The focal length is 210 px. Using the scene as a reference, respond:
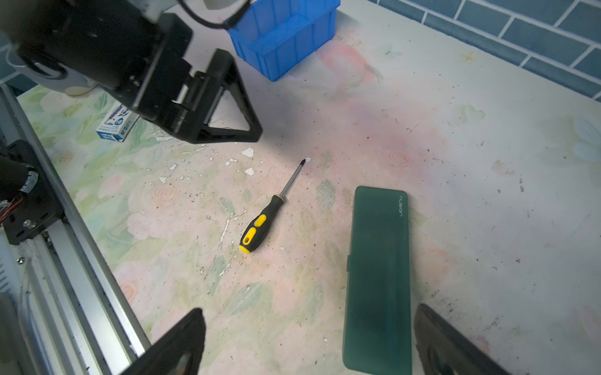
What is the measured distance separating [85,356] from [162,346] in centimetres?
30.8

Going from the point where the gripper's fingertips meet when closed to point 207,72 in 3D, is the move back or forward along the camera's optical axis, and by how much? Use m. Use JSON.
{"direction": "forward", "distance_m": 0.074}

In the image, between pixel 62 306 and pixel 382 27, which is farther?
pixel 382 27

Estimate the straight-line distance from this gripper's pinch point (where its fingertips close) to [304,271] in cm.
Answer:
18.6

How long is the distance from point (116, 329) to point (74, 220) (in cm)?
18.2

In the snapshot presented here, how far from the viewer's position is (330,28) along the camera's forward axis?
0.439m

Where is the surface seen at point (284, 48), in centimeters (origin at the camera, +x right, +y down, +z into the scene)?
(-3.0, -24.6, 38.9)

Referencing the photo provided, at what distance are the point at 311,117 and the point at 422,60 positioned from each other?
25.7 centimetres

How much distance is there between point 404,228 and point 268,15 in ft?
1.528

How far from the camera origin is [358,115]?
37.4cm

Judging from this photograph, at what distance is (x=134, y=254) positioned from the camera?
0.298 m

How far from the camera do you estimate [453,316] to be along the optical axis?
0.243m

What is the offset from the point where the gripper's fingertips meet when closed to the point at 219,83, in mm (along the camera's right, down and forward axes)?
(-70, -132, 74)

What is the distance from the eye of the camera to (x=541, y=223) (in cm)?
27.9

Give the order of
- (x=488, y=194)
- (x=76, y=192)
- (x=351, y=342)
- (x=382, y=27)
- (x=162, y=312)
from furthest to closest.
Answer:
(x=382, y=27)
(x=76, y=192)
(x=488, y=194)
(x=162, y=312)
(x=351, y=342)

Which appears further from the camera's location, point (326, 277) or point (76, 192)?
point (76, 192)

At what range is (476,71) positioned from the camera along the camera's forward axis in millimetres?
399

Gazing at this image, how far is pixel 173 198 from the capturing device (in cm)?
33.0

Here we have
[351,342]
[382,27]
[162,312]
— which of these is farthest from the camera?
[382,27]

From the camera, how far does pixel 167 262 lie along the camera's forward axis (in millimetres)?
290

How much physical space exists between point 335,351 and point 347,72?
0.435 m

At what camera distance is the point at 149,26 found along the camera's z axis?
0.150 metres

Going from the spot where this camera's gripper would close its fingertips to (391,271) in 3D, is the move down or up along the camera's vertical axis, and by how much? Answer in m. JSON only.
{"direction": "down", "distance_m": 0.036}

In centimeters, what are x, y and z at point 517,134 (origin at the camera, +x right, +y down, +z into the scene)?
(34.7, -8.4, 33.6)

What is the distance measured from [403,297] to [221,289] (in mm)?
219

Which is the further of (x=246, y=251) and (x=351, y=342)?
(x=246, y=251)

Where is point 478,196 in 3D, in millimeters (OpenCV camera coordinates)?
(253, 7, 299)
